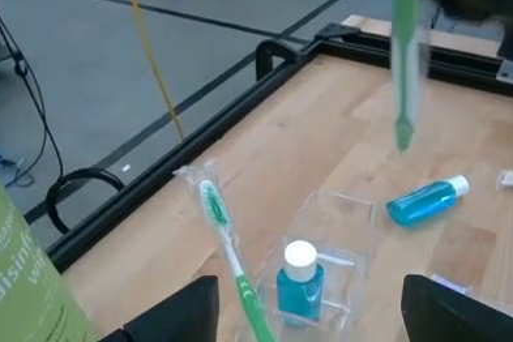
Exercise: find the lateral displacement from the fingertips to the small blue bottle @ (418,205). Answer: That's 139 mm to the right.
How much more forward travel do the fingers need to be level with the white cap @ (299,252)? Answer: I'd say 187 mm.
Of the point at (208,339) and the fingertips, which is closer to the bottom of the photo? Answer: The point at (208,339) is nearer the bottom of the photo than the fingertips.
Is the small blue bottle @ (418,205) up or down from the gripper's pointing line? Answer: In the tool frame, the vertical direction toward the small blue bottle @ (418,205) is down.
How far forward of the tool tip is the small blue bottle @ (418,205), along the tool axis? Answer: The small blue bottle @ (418,205) is 311 mm ahead.
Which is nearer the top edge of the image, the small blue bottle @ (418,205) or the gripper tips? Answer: The small blue bottle @ (418,205) is closer to the top edge than the gripper tips.
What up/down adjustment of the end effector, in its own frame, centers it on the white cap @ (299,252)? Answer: The up/down offset of the white cap @ (299,252) from the tool axis, in the end effector's frame, is 76 mm down.
